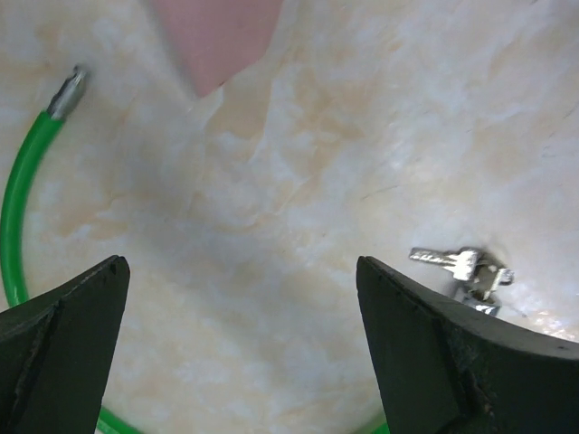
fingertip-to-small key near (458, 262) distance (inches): 5
